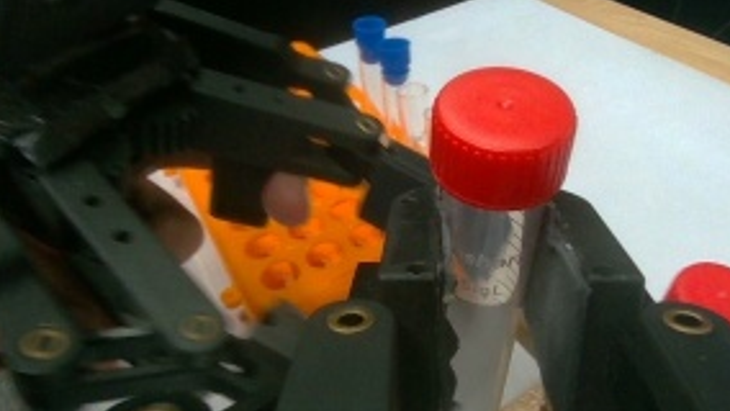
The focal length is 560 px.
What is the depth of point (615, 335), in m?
0.073
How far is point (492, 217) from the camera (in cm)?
7.4
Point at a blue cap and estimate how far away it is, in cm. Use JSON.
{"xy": [368, 26], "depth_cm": 28.3}
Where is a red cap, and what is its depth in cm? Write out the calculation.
Pixel: (502, 109)
Edges: (430, 138), (571, 138)
Size in pixels = 571 - 430 = 141 px
Physical size ≈ 1.7 cm
Distance = focal length · physical size / size in pixels = 560 · 1.7 / 141 = 6.8 cm
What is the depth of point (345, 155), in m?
0.148
